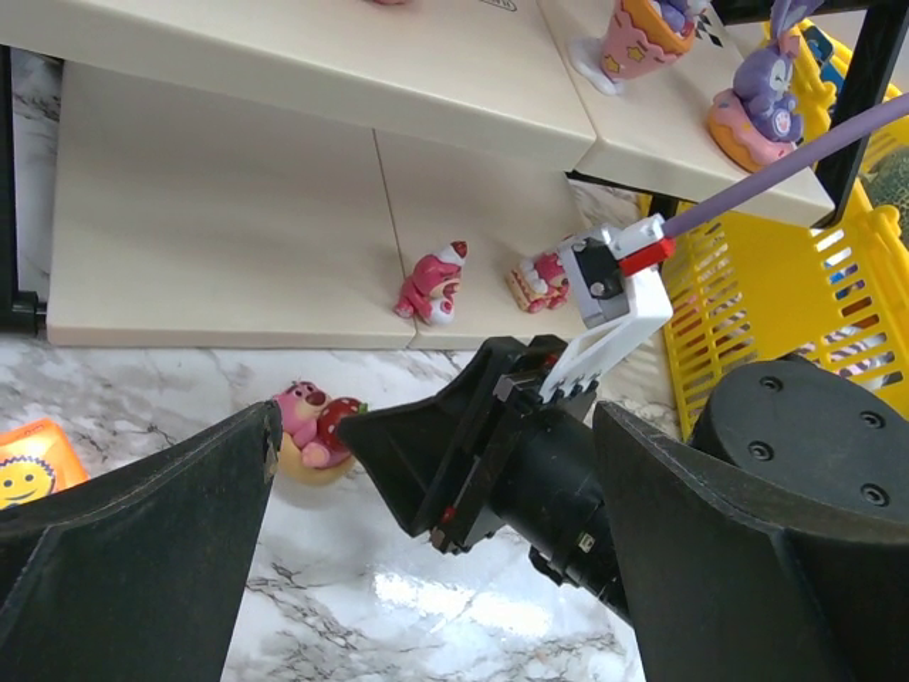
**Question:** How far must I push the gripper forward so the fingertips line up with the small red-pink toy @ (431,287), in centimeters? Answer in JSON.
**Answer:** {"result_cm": 20.4}

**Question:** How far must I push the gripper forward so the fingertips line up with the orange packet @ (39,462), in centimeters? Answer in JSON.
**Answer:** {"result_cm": 6.0}

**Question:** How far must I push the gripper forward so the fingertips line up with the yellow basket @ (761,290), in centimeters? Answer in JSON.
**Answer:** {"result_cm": 27.5}

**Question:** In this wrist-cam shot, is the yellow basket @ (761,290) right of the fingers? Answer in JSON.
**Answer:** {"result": true}

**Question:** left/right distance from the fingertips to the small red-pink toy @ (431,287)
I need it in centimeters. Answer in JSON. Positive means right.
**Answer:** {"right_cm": -1.3}

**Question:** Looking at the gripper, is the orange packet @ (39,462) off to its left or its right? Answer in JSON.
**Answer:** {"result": "left"}

